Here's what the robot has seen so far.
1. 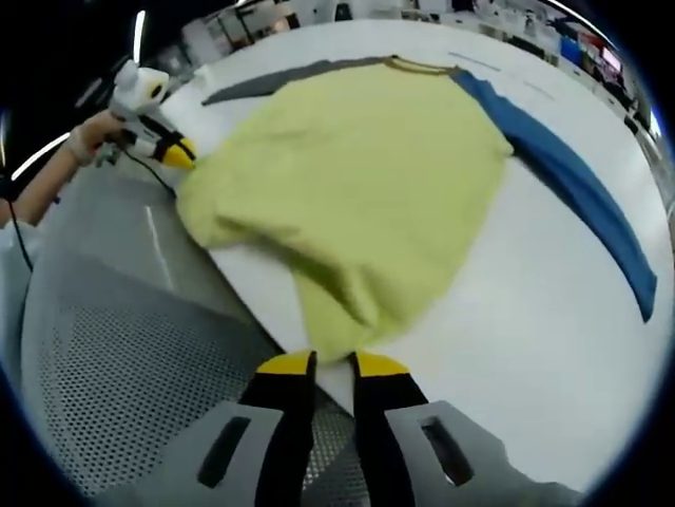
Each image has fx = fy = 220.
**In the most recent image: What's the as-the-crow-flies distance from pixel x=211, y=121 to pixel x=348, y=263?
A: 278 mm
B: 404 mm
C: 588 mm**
B: 404 mm

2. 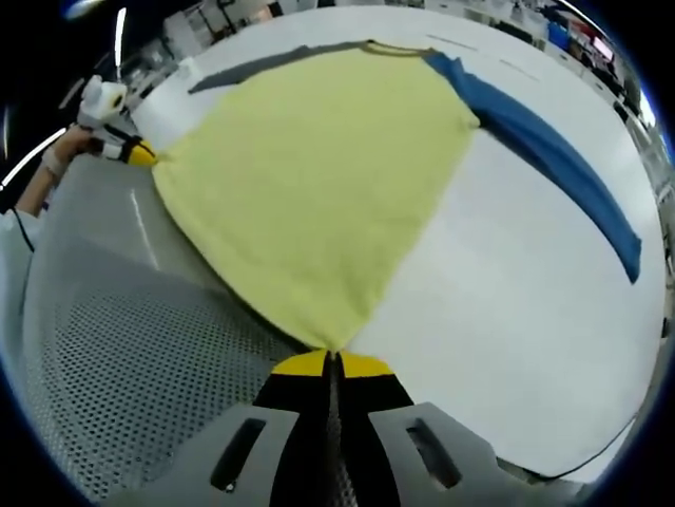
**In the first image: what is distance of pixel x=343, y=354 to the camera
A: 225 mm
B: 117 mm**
B: 117 mm

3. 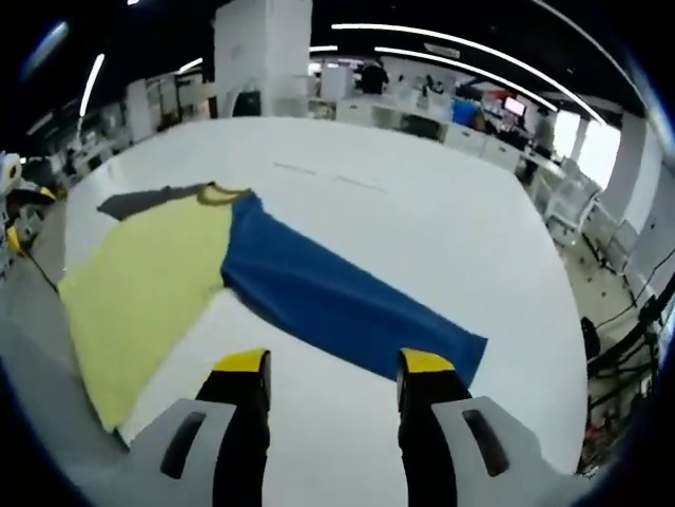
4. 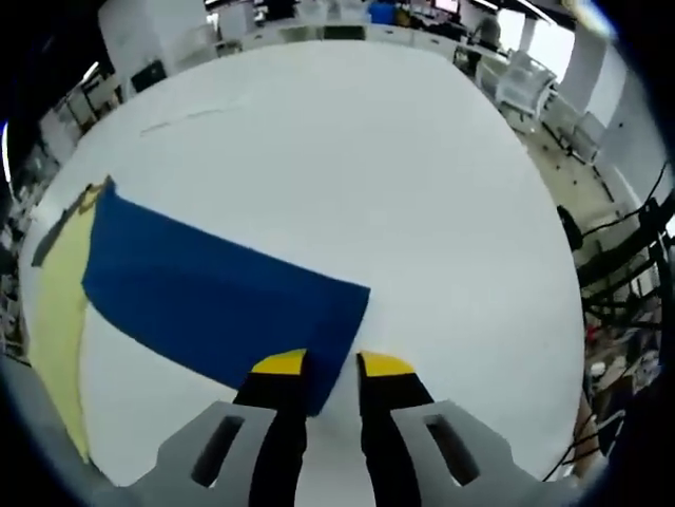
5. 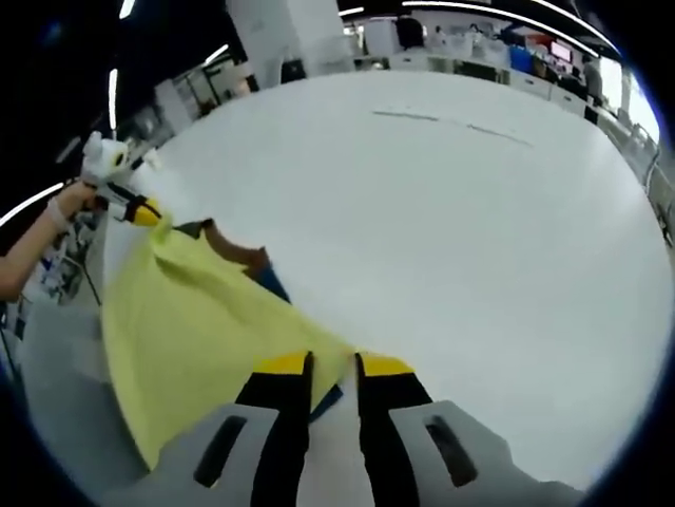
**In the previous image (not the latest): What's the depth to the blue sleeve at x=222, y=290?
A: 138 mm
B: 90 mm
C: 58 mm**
A: 138 mm

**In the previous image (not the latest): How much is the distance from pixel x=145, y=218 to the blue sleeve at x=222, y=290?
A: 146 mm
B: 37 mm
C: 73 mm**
A: 146 mm

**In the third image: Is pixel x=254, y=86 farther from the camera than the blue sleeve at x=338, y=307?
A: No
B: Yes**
B: Yes

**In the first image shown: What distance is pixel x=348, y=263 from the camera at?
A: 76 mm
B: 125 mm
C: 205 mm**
B: 125 mm

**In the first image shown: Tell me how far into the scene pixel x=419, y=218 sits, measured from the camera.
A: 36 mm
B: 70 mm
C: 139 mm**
C: 139 mm

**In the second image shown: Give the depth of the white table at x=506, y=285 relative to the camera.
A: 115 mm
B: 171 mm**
A: 115 mm

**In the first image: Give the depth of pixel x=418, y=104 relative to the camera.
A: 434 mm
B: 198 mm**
B: 198 mm

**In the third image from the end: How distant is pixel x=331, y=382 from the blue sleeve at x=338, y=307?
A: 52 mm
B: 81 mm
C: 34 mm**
B: 81 mm

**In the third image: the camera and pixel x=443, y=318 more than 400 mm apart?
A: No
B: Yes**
A: No

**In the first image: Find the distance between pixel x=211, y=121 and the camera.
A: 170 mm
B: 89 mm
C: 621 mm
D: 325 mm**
D: 325 mm

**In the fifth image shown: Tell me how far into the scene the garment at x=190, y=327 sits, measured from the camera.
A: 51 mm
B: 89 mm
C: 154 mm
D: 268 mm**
C: 154 mm

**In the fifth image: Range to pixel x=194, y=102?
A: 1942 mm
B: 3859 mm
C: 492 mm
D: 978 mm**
B: 3859 mm

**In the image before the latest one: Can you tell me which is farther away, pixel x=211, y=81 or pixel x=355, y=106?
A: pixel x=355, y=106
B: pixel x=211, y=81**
B: pixel x=211, y=81

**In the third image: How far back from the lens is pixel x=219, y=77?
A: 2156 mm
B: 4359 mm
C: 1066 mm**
A: 2156 mm

